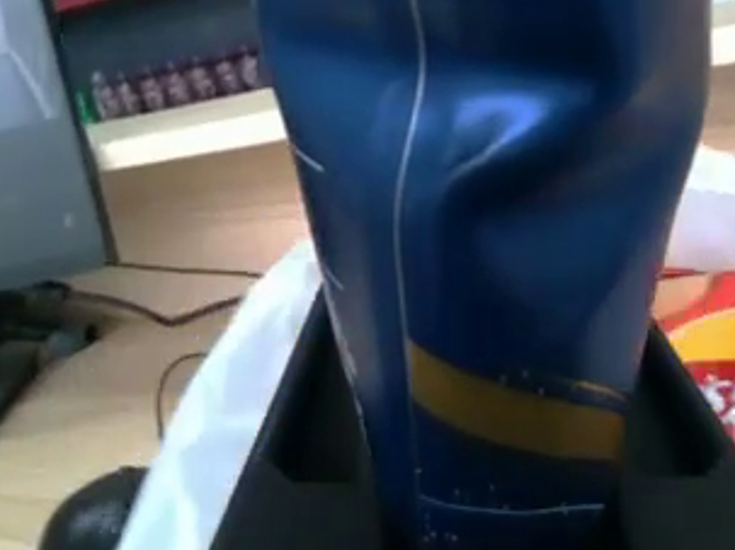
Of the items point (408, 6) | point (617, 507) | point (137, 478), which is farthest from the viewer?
point (137, 478)

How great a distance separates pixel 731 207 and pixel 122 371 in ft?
1.508

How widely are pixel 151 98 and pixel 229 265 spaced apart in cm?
123.3

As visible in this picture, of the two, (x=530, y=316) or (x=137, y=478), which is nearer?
(x=530, y=316)

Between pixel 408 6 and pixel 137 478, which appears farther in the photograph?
pixel 137 478

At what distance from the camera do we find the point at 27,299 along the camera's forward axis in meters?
0.687

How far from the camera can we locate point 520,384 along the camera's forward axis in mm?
61

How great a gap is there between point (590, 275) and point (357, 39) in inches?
0.93

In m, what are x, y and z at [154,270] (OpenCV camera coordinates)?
(-0.174, -0.003, 0.659)

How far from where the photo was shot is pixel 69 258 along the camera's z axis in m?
0.521

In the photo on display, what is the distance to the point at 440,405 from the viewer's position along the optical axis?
63 mm

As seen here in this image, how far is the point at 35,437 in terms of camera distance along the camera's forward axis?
54.5 centimetres

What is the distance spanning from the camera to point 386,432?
0.069m

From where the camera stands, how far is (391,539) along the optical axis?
2.91 inches

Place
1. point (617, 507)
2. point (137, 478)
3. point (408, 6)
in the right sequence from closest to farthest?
point (408, 6) < point (617, 507) < point (137, 478)

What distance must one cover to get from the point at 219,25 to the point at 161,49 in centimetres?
15.5

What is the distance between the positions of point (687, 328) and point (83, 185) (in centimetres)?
39.3

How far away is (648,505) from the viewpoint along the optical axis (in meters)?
0.075

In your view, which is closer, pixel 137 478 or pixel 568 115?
pixel 568 115

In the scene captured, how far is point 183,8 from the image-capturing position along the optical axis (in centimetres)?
179.1

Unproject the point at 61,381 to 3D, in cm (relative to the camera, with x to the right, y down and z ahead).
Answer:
(-23.1, 8.1, 61.2)

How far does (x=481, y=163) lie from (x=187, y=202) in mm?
585

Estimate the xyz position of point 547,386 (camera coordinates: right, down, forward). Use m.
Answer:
(0.014, 0.009, 0.062)
